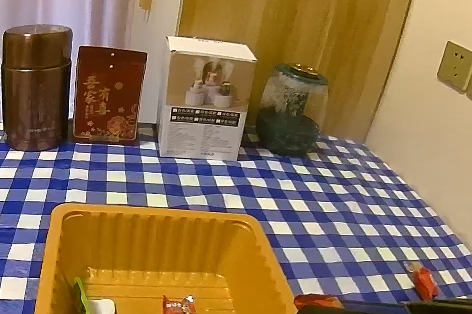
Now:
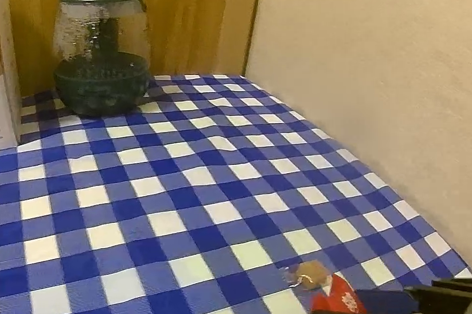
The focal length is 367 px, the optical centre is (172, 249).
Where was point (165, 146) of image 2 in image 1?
[330, 185]
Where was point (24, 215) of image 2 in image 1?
[262, 206]
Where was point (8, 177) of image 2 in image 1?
[241, 181]
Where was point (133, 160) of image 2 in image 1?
[315, 189]
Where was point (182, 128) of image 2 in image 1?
[336, 175]
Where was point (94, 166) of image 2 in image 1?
[293, 187]
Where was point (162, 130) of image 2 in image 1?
[326, 174]
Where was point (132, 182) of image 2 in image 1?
[319, 202]
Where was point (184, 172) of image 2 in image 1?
[345, 203]
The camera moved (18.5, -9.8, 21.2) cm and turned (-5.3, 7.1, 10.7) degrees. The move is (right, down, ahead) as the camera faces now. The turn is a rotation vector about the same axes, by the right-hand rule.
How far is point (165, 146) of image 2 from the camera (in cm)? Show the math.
In image 1: (330, 185)
Lens distortion: too large to triangulate
Depth ≈ 41.2 cm
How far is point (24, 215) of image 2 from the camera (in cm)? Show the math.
In image 1: (262, 206)
Lens distortion: too large to triangulate
Depth ≈ 31.7 cm
